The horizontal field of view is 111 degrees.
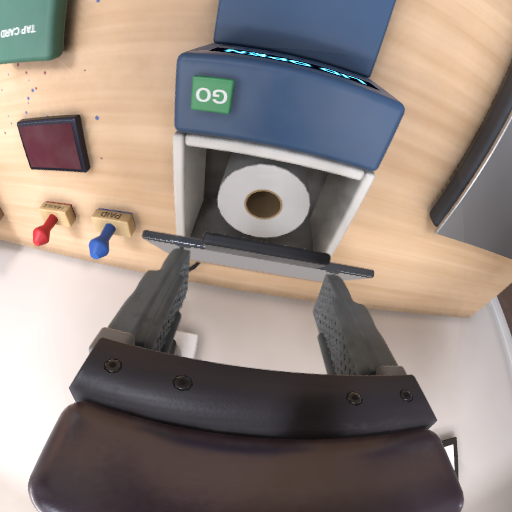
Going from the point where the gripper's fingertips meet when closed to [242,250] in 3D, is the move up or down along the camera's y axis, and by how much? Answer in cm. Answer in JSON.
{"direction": "up", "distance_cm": 1.8}

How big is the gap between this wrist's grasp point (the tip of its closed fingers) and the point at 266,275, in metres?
0.230

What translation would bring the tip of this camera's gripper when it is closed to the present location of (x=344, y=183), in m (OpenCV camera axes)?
(0.067, -0.071, 0.036)

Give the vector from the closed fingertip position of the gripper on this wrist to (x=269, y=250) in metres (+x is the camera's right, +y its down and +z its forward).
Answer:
(0.006, -0.018, -0.036)

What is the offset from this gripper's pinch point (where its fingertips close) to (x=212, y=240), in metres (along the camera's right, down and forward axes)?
(-0.019, -0.023, -0.038)

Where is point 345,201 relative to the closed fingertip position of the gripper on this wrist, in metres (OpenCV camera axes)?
(0.065, -0.055, 0.029)

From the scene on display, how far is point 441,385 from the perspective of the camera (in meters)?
0.350

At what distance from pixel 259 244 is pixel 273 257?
1.0 centimetres

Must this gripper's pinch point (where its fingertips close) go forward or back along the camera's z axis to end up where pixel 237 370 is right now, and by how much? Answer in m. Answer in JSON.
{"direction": "back", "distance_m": 0.090}

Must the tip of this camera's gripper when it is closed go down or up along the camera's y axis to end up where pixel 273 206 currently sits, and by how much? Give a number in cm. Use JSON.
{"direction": "up", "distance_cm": 5.6}

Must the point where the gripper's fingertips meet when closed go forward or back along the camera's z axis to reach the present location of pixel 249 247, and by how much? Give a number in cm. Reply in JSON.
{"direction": "back", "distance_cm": 3.6}

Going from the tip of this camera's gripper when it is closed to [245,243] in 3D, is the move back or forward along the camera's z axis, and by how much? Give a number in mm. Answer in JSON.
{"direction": "back", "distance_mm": 36}

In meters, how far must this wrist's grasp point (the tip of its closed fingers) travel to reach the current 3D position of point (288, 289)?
0.260

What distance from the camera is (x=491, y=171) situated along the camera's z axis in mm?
172

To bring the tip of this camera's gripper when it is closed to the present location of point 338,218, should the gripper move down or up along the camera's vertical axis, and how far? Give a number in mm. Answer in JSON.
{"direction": "up", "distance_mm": 44}

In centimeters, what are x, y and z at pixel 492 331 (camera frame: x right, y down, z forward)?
(57.2, 18.2, 44.2)

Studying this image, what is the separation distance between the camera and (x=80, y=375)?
0.157 feet

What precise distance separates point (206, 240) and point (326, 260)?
0.055 m

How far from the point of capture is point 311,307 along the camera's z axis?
42.0cm
